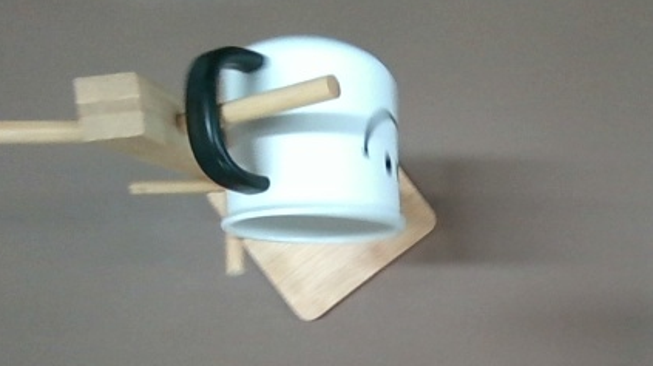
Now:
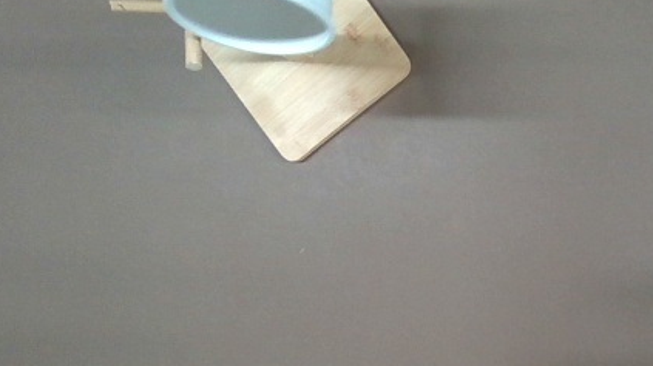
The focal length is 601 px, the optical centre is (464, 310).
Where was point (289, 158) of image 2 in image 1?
[305, 317]
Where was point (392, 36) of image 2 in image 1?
[417, 191]
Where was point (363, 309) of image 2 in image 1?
out of view
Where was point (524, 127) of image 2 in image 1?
[555, 279]
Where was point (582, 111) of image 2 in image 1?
[614, 263]
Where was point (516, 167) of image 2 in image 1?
[548, 320]
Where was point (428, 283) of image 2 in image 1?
out of view
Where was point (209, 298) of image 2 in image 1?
out of view
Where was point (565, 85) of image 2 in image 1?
[596, 237]
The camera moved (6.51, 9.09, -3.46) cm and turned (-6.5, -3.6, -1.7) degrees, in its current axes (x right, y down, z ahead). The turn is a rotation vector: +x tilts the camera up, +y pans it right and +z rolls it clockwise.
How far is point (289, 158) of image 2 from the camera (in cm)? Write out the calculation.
Match in image 1: (305, 317)
Lens distortion: small
Corrected for the turn = (305, 317) rotated by (6.5, 3.6, 1.7) degrees = (345, 245)
Disparity in y = 245 - 158 = 87 px
Pixels from centre = 245 - 310 = -65 px
Depth = (focal length * move down - pixels from centre * move ahead) / disparity = (601 * 9.09 - (-65) * (-3.46)) / 87 = (5463.09 - 224.9) / 87 = 5238.19 / 87 = 60.2 cm
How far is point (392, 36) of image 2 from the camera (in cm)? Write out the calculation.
Match in image 1: (417, 191)
Lens distortion: small
Corrected for the turn = (417, 191) rotated by (6.5, 3.6, 1.7) degrees = (459, 118)
Disparity in y = 118 - 36 = 82 px
Pixels from centre = 118 - 310 = -192 px
Depth = (focal length * move down - pixels from centre * move ahead) / disparity = (601 * 9.09 - (-192) * (-3.46)) / 82 = (5463.09 - 664.32) / 82 = 4798.77 / 82 = 58.5 cm
